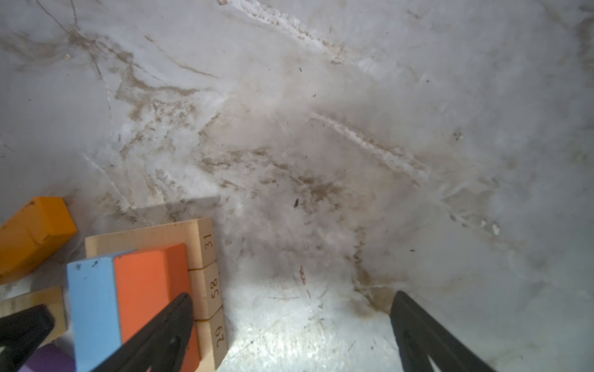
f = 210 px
Does the ray from the fingers go within 50 millimeters of the orange-red block at (144, 290)? Yes or no? Answer: no
teleop check: sideways distance from claw to the purple cube at (48, 359)? [millimetres] Answer: left: 156
How far do you have to raise or lower the gripper, in its own frame, to point straight at the purple cube at (48, 359)? [millimetres] Answer: down: 67
Where along the depth axis is the purple cube at (48, 359), counting from the camera? [millimetres] Leave out the unit. Answer: 134
How far does the orange-red block at (144, 290) lie from the point of view of this shot? [millimetres] Leave out the unit. Answer: 100
